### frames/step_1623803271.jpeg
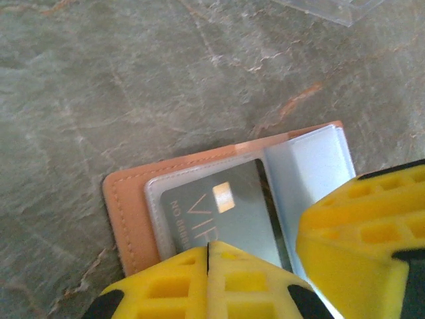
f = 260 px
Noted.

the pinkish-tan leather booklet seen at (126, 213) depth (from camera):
0.092 metres.
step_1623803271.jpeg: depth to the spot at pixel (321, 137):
0.156 metres.
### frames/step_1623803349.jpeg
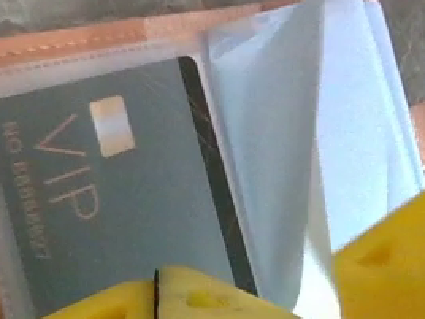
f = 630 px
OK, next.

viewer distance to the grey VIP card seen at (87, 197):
0.124 metres.
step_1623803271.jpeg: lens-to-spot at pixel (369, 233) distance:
0.087 metres.
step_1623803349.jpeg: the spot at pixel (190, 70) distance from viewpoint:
0.146 metres.
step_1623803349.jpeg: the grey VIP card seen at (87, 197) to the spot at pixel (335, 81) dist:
0.088 metres.
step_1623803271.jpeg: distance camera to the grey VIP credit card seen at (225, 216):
0.111 metres.
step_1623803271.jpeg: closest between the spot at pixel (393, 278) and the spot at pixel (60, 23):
The spot at pixel (393, 278).
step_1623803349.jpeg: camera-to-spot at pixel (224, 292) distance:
0.086 metres.
